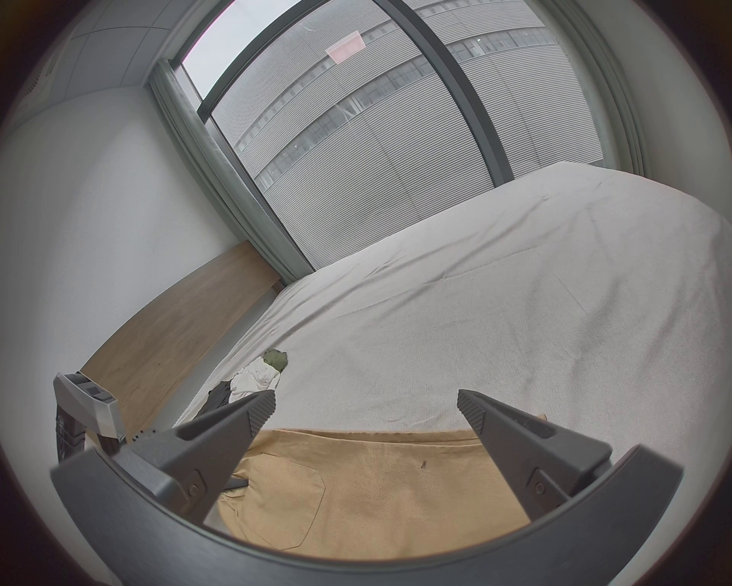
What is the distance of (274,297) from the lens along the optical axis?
1.40m

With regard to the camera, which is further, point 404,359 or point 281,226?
point 281,226

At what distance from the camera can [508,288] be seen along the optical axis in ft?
0.98

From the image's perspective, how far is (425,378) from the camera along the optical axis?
265mm

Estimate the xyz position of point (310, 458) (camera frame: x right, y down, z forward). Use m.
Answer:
(-0.077, 0.231, 0.224)

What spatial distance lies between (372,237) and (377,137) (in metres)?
0.59

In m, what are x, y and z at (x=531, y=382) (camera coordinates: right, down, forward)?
(0.188, 0.099, 0.171)

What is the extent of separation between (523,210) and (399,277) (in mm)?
445

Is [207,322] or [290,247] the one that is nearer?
[207,322]

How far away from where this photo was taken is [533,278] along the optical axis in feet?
0.92

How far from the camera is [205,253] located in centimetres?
104.8

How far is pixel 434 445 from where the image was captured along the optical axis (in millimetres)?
176

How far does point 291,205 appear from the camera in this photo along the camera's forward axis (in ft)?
4.05

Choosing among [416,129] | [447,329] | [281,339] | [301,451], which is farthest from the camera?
[416,129]

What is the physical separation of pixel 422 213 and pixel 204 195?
154.3 centimetres

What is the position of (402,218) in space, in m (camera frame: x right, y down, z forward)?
(0.225, -0.457, 1.128)

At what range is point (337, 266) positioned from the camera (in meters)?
1.11

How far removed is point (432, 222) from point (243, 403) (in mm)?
936

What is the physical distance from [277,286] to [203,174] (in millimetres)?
1003

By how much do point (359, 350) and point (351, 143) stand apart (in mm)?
1129

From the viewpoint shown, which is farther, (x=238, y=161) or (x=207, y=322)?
(x=238, y=161)

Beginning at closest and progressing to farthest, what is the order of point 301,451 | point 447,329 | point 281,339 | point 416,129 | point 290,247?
1. point 301,451
2. point 447,329
3. point 281,339
4. point 416,129
5. point 290,247

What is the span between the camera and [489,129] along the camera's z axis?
0.67 meters
